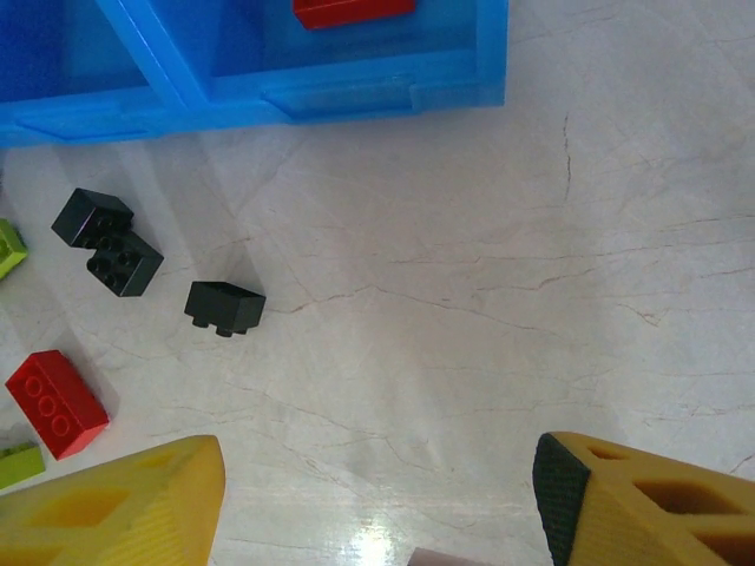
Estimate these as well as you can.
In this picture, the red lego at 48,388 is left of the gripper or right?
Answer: Left
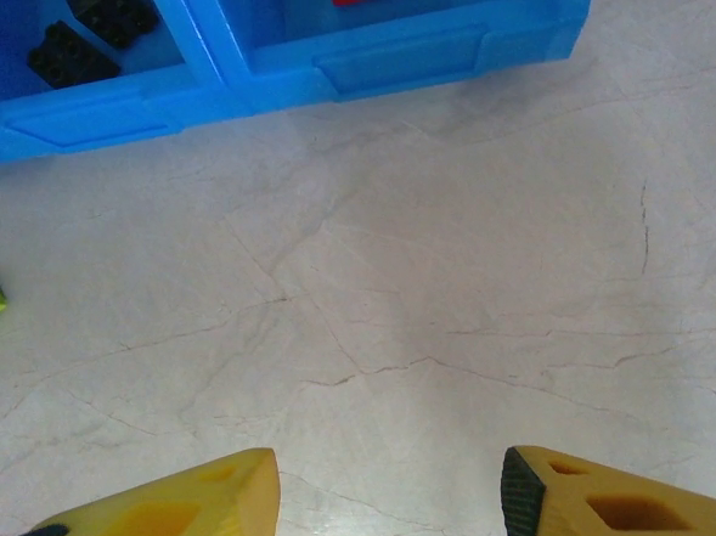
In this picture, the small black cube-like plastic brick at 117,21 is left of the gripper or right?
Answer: Left
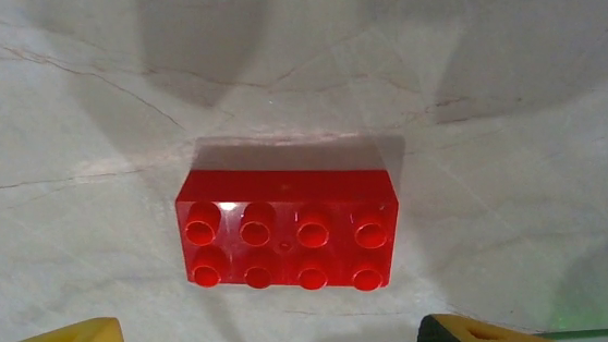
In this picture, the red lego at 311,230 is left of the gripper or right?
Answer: Right
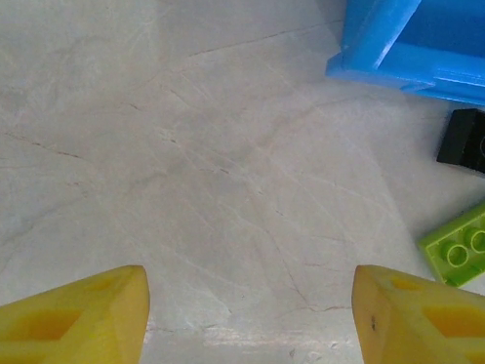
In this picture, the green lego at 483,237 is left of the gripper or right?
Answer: Right
